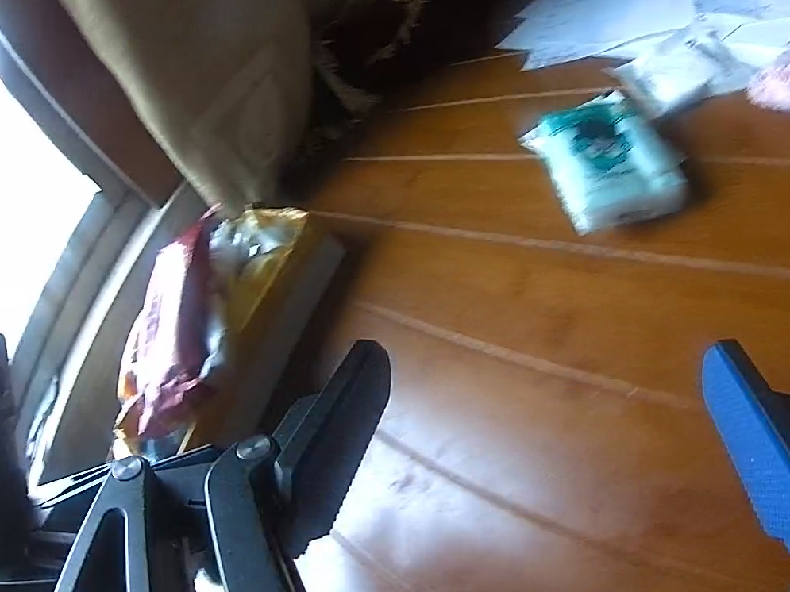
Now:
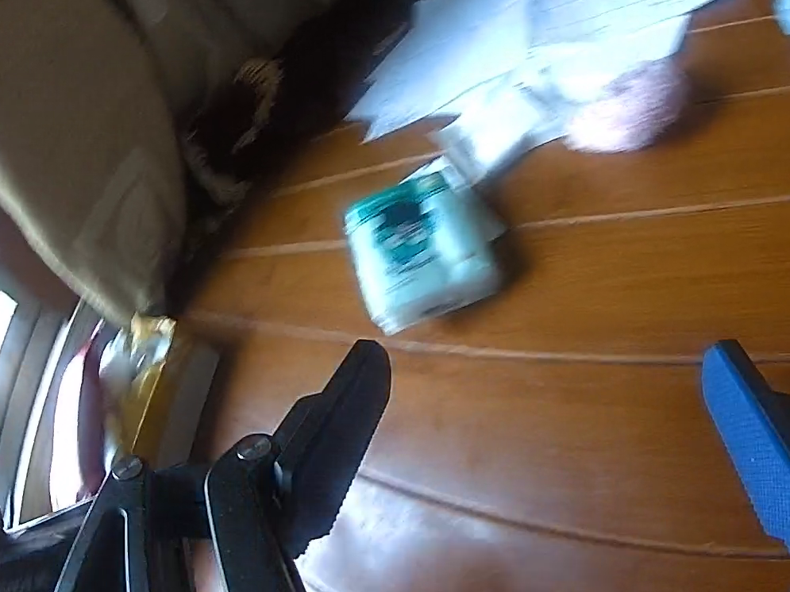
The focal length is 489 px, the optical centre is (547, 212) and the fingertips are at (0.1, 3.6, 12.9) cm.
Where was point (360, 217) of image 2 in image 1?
[552, 127]
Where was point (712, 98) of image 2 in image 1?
out of view
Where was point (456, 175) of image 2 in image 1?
[635, 108]
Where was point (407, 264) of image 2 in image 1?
[607, 173]
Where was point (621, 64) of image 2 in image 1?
[783, 41]
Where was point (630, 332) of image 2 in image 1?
out of view
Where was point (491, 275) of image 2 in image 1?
[680, 193]
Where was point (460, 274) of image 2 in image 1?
[658, 187]
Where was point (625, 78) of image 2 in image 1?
out of view
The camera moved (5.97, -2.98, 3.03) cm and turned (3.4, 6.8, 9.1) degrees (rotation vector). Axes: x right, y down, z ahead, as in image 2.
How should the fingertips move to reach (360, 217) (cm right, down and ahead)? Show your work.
In image 1: (552, 127)
Lens distortion: too large to triangulate
Depth ≈ 22.9 cm
Right of the camera ≈ -9.3 cm
Down from the camera ≈ 0.2 cm
Offset = (right, down, depth) - fingertips = (-9.3, 0.2, 22.9) - (0.1, 3.6, 12.9) = (-9.4, -3.4, 10.0) cm
Between the fingers? no
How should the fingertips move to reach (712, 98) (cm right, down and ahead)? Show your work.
In image 1: out of view, so can't triangulate
Depth ≈ 22.2 cm
Right of the camera ≈ 7.9 cm
Down from the camera ≈ -5.5 cm
Offset = (right, down, depth) - fingertips = (7.9, -5.5, 22.2) - (0.1, 3.6, 12.9) = (7.8, -9.1, 9.3) cm
Between the fingers? no
